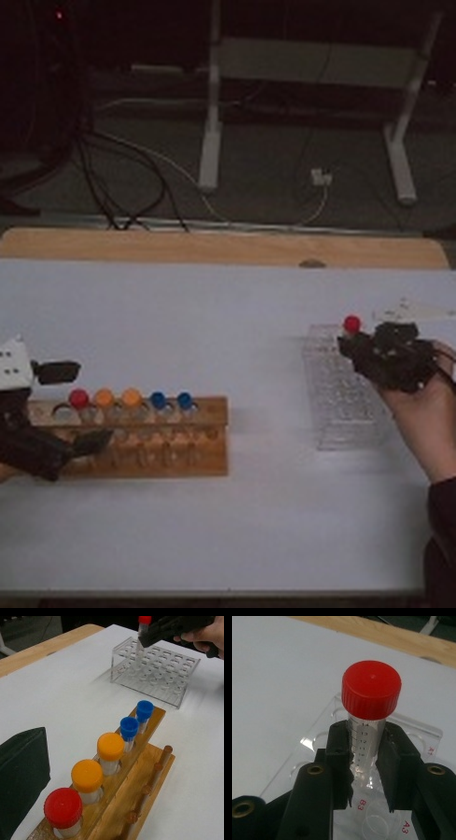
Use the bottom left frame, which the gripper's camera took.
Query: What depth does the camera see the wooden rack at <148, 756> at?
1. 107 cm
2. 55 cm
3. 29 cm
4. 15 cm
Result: 3
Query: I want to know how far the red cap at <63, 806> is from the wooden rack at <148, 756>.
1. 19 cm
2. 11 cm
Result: 1
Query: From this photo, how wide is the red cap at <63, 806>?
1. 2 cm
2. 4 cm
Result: 1
